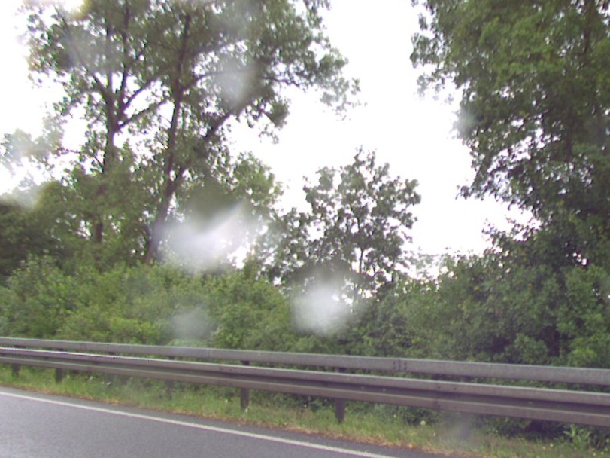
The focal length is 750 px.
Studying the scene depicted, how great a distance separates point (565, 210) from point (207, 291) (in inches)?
325

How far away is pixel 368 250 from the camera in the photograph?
139 feet

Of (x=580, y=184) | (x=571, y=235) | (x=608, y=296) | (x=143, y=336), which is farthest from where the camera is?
(x=143, y=336)

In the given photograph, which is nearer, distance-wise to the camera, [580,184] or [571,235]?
[580,184]

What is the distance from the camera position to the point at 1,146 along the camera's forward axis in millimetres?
35246

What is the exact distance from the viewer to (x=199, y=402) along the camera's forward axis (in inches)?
457

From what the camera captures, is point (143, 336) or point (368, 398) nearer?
point (368, 398)

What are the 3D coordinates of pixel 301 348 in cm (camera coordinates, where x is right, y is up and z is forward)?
(-3, -192, 1243)

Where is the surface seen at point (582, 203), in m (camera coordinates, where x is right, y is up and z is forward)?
(3.83, 0.34, 10.05)

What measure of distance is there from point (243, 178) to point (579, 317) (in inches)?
1350

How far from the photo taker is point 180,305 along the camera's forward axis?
16593 mm

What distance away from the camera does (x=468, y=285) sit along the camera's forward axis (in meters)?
11.8

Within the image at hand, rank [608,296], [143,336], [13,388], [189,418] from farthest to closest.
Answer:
1. [143,336]
2. [13,388]
3. [189,418]
4. [608,296]

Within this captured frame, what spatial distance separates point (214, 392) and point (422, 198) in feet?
97.9

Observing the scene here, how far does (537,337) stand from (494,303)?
1209 mm

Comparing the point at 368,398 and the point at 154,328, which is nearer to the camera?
the point at 368,398

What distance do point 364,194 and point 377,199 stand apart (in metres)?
1.00

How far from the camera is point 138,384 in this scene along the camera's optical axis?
1481cm

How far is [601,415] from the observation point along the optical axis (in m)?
6.52

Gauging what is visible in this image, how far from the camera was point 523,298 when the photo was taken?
9721 mm

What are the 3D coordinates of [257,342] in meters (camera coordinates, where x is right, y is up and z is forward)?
(-0.79, -1.89, 12.88)

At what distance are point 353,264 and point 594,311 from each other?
30.1m

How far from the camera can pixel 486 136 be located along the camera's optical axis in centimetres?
1034
